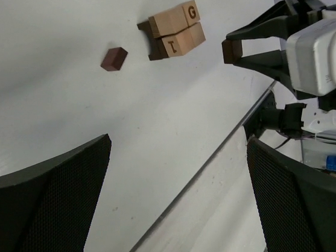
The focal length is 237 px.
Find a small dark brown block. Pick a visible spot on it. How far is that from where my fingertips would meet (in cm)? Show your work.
Where the fingertips would meet: at (177, 139), depth: about 14.9 cm
Small dark brown block: at (114, 58), depth: about 30.4 cm
Forward = object depth - fingertip depth = 30.4 - 14.9 = 15.5 cm
Right of the fingertips: about -8.8 cm
Down from the fingertips: about -8.6 cm
Distance = sqrt(forward^2 + right^2 + down^2) = sqrt(15.5^2 + (-8.8)^2 + (-8.6)^2) = 19.8 cm
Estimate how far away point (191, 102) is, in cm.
46.7
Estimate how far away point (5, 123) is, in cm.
24.7
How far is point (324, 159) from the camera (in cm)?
104.5
